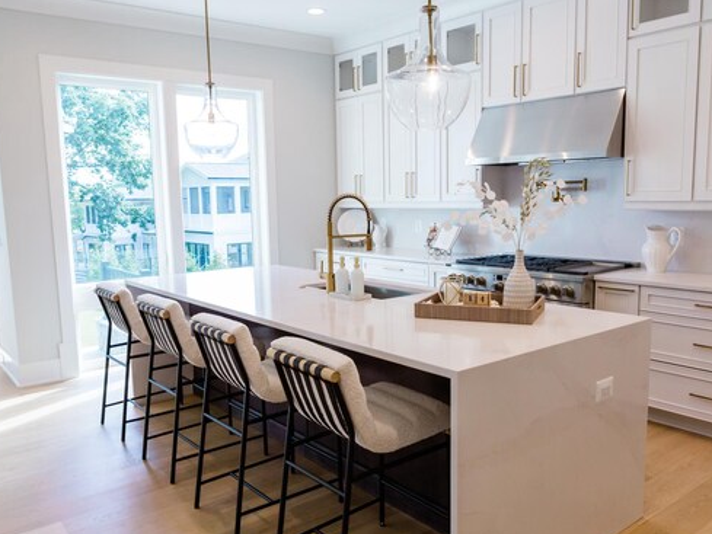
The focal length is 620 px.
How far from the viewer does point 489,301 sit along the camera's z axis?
8.48 ft

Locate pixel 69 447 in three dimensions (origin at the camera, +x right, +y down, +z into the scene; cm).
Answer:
(-164, 103, 351)

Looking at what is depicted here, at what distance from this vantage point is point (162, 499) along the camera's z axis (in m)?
2.88

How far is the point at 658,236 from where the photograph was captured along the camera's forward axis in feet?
12.7

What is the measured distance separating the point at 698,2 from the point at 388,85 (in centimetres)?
205

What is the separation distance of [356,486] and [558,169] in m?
2.80

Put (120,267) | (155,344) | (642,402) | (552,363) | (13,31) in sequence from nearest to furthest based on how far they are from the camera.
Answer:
(552,363), (642,402), (155,344), (13,31), (120,267)

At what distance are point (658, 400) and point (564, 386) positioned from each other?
1813 mm

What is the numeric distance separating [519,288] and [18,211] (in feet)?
12.3

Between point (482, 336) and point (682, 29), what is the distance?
2522mm

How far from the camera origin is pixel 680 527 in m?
2.56

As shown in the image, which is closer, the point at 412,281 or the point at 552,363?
the point at 552,363

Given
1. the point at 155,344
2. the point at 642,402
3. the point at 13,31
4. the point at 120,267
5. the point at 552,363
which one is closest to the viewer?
the point at 552,363

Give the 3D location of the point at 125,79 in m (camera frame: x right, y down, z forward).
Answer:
(-1.84, -1.50, 4.97)

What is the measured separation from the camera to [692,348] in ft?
11.2

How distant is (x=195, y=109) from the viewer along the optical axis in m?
5.45

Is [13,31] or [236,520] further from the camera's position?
[13,31]

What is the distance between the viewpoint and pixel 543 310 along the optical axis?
104 inches

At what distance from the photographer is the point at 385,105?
558cm

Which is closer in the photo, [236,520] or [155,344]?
[236,520]

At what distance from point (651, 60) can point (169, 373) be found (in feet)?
12.1

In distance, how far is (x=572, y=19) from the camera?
13.3 feet

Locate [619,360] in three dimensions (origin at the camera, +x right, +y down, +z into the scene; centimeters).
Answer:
(101, 36, 236)
